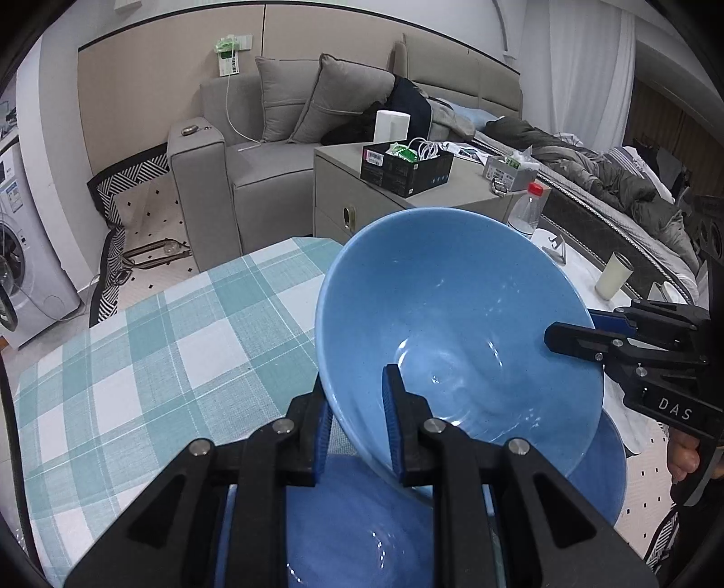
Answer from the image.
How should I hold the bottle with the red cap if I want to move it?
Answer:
Grip it gently around its body and keep it upright so that nothing spills.
Order the checked tablecloth near [150, 362] and the light blue bowl near [457, 326] by distance to the camera: which is closest?
Answer:
light blue bowl
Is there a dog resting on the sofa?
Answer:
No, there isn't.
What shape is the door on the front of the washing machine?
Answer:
The washing machine's door is round.
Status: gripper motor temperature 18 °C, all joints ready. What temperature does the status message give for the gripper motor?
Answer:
The gripper motor is at 18 °C.
